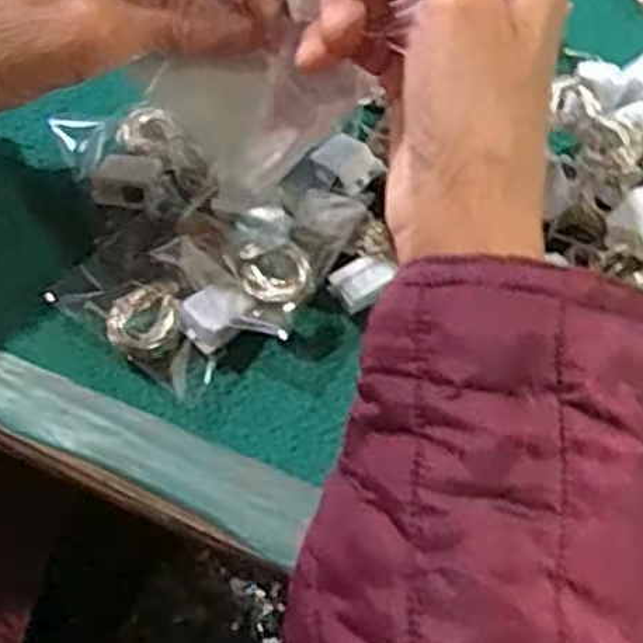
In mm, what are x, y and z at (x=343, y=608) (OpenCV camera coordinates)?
(6, 77, 263)

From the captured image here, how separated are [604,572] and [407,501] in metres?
0.053

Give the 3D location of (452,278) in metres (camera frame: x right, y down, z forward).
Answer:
(0.036, -0.012, 0.251)

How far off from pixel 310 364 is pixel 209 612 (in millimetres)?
492

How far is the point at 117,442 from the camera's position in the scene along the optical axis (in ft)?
1.079

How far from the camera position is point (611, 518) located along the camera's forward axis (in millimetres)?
249

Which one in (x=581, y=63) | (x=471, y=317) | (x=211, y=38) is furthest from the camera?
(x=581, y=63)

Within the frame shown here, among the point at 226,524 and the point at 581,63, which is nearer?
the point at 226,524

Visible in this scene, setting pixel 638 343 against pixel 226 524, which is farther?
pixel 226 524

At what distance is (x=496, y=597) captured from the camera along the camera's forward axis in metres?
0.242

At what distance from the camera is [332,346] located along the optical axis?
352 millimetres

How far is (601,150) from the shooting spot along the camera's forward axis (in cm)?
35.0

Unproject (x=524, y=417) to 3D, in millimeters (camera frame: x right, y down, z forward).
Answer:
(53, 24, 244)

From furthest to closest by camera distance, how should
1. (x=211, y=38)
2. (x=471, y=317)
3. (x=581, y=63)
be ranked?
(x=581, y=63)
(x=211, y=38)
(x=471, y=317)

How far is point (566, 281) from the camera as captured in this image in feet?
0.804

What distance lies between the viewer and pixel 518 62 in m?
0.253

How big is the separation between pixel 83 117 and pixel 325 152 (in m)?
0.103

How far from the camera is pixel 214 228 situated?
13.66 inches

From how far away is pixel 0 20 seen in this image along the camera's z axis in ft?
0.901

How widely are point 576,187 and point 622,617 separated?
0.553 feet

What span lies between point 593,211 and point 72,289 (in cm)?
20.1

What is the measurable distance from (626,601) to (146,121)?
250mm
